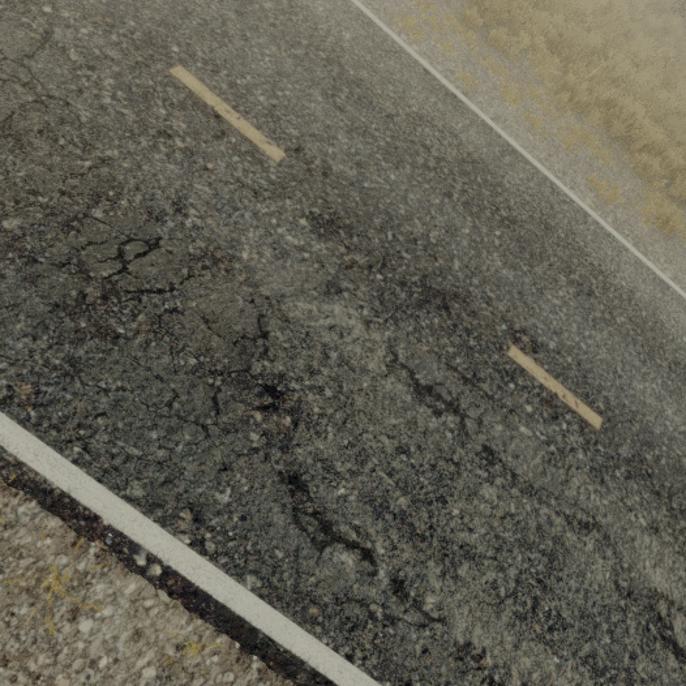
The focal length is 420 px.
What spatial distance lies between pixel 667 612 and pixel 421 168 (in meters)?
5.96

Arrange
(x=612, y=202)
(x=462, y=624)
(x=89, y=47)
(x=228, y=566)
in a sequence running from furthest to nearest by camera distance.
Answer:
(x=612, y=202)
(x=89, y=47)
(x=462, y=624)
(x=228, y=566)

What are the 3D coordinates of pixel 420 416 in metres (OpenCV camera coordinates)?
(0.80, 0.75, 4.25)

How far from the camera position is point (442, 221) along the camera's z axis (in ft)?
17.6

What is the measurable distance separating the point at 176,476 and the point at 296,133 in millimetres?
3975

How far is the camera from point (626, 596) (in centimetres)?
437

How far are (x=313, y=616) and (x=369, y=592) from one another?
1.66 ft

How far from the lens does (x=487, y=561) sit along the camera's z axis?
399 centimetres

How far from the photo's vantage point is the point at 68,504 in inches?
124

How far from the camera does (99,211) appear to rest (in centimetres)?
386

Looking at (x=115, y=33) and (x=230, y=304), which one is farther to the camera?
(x=115, y=33)

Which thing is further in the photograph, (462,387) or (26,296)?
(462,387)

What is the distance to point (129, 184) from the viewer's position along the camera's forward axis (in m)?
4.04

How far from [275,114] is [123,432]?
389cm

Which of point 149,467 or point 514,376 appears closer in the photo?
point 149,467

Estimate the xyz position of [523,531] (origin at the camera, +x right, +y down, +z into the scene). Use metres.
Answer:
(1.86, 1.93, 4.22)

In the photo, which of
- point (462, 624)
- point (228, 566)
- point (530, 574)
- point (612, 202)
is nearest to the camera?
point (228, 566)

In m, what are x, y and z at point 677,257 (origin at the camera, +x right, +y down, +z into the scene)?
(6.31, -1.61, 7.64)

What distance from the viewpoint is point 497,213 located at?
583 cm

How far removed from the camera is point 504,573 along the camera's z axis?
401 cm

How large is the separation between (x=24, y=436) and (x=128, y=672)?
186cm

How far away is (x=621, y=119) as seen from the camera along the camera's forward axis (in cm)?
809

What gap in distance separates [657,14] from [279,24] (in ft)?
39.4
